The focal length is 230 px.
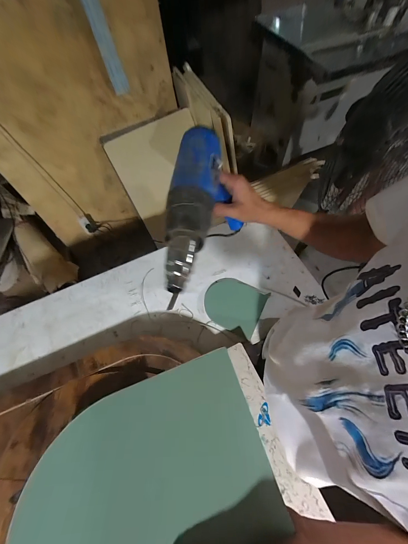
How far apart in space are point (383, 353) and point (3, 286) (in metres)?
1.888

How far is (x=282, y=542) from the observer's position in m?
0.169

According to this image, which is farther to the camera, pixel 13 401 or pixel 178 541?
pixel 13 401

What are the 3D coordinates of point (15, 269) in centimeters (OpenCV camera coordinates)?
(-121.6, -1.8, 146.0)

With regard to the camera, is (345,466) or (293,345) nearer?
(345,466)

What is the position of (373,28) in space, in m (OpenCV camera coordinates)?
(1.078, -1.547, 1.435)

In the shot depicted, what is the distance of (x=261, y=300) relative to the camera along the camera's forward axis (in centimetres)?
70.1

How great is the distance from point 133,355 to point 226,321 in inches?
10.82

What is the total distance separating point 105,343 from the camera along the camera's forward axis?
65.9 cm

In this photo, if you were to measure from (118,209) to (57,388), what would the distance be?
4.439 ft

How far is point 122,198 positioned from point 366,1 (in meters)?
2.229

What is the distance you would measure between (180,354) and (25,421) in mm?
385

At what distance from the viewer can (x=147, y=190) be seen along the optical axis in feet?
6.061

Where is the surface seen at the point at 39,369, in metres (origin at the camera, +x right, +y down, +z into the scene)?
(-0.461, 0.274, 0.633)

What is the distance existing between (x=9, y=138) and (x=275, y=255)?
139.9cm

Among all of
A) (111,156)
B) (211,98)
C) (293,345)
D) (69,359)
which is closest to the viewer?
(293,345)

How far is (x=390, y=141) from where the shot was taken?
0.657m

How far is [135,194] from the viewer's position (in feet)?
5.988

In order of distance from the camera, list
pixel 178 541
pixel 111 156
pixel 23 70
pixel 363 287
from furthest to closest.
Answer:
pixel 111 156, pixel 23 70, pixel 363 287, pixel 178 541

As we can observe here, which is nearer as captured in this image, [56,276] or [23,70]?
[23,70]

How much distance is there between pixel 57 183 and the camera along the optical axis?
1355 millimetres

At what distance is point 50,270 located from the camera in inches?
55.79

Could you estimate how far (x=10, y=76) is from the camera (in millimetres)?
1010
